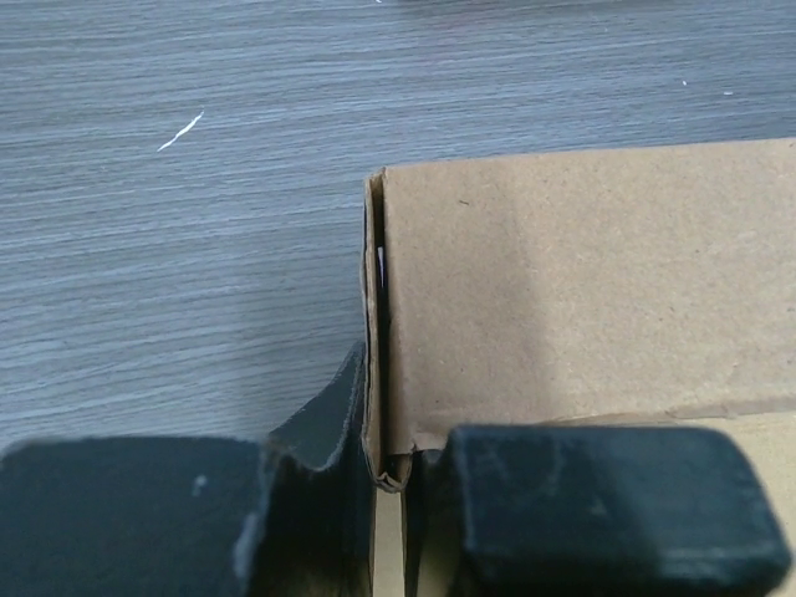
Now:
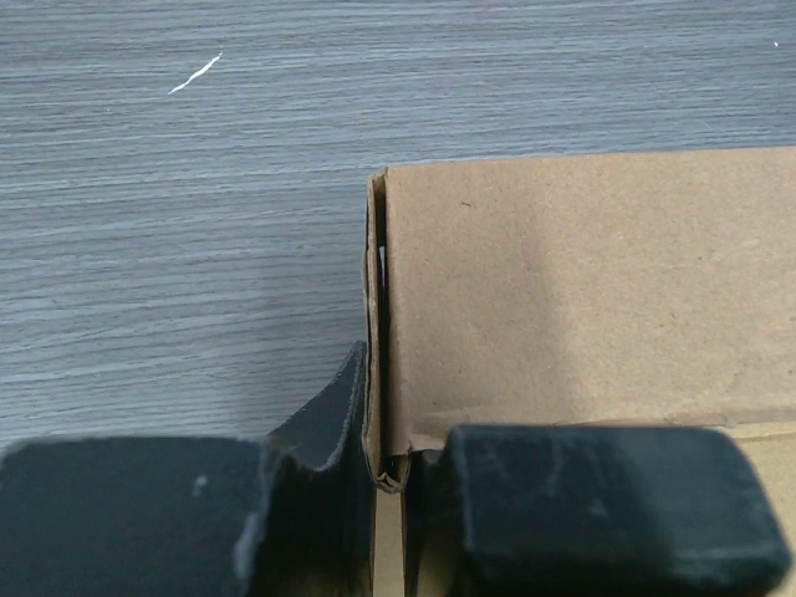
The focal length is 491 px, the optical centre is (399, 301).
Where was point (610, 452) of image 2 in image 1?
on the gripper
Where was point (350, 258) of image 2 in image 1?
[327, 288]
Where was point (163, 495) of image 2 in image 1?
on the gripper
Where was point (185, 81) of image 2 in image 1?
[172, 138]
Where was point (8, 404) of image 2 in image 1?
[28, 437]
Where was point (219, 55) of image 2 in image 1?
[201, 114]
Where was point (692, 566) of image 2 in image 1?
on the gripper
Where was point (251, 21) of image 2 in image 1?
[228, 82]
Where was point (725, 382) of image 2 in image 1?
moved
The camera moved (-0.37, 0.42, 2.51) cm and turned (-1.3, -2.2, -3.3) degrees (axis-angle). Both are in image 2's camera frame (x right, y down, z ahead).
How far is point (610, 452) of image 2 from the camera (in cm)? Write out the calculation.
Match in image 1: it moves with the camera, so can't triangulate
Estimated depth ≈ 3.3 cm
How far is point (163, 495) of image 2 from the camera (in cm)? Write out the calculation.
Match in image 1: it moves with the camera, so can't triangulate
Estimated depth ≈ 3.1 cm
